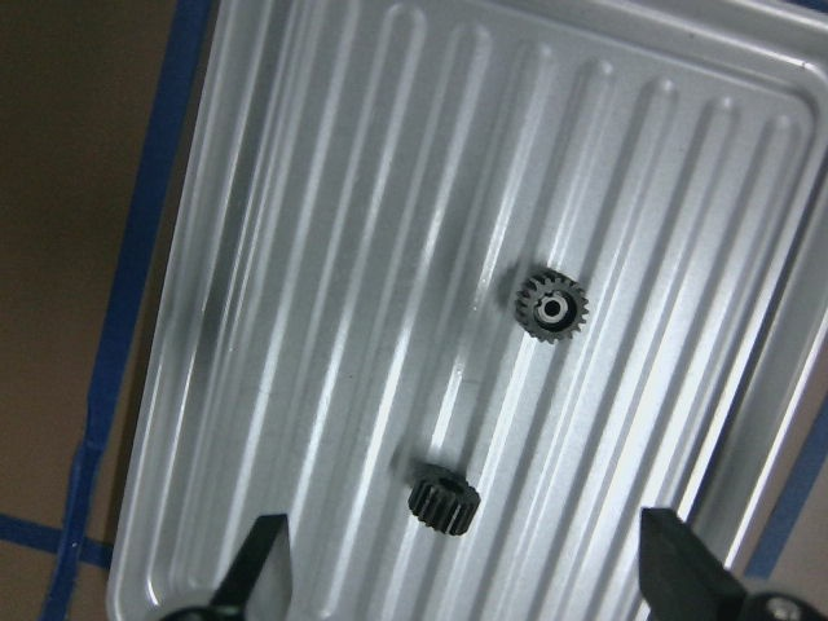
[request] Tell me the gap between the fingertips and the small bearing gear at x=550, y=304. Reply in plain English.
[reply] 73 millimeters away.
